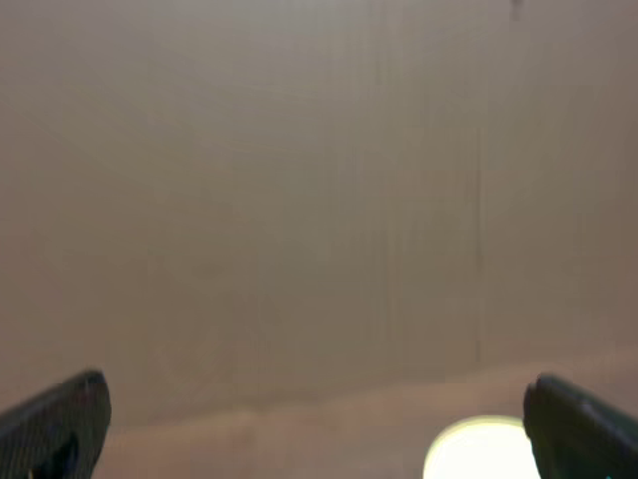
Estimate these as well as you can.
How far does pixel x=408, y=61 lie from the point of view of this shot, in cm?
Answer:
56.3cm.
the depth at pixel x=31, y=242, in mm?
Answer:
About 576mm from the camera.
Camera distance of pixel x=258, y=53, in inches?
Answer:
Its depth is about 21.3in.
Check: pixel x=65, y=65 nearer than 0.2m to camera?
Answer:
no
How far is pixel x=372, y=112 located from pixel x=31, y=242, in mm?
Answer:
490mm
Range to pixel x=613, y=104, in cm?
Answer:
I'd estimate 60.7cm.
